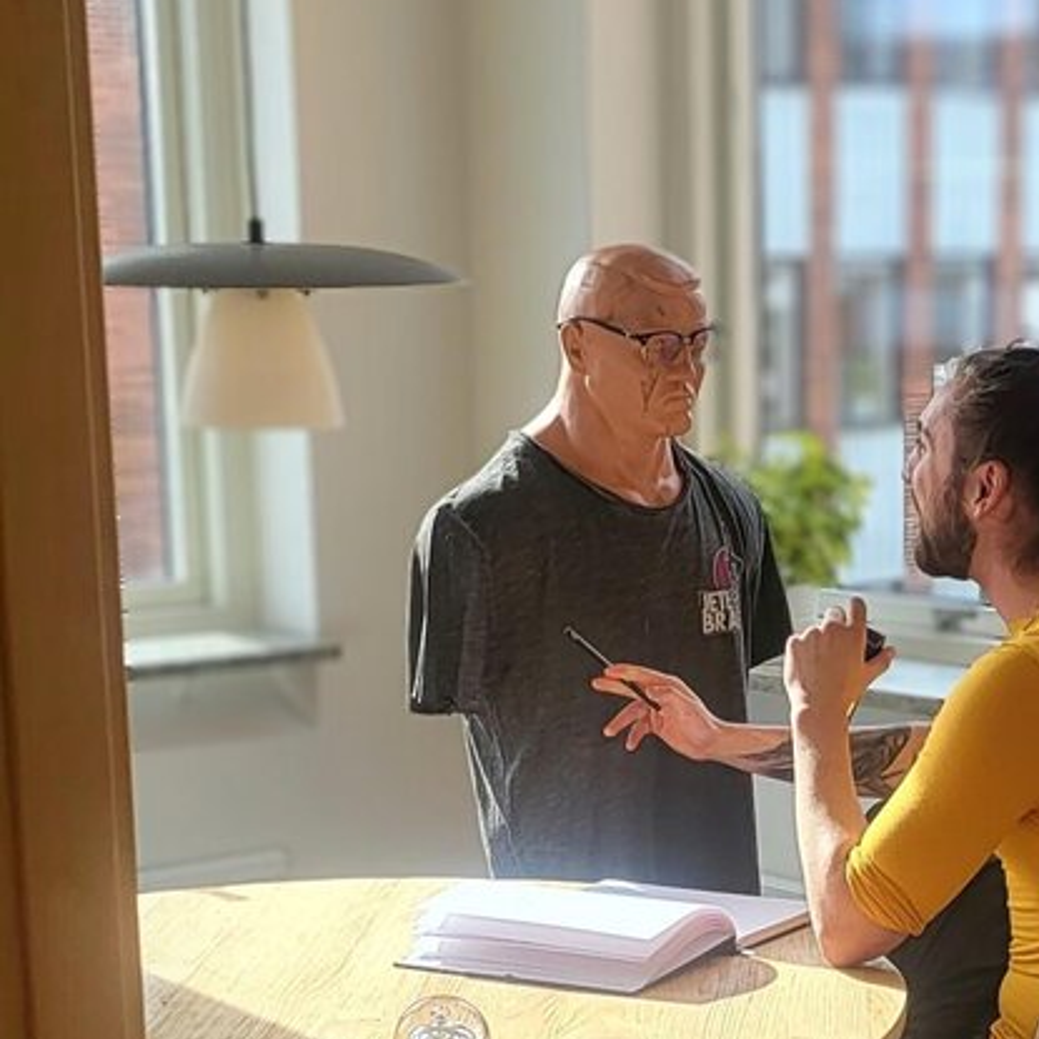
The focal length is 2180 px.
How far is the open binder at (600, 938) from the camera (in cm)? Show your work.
Edges: (435, 894), (800, 928)
True size ~ 34.5 cm
Size in pixels = sqrt((800 - 435)**2 + (928 - 894)**2) = 367 px
Distance from the camera = focal length * true size / size in pixels = 2180 * 34.5 / 367 = 204.9 cm
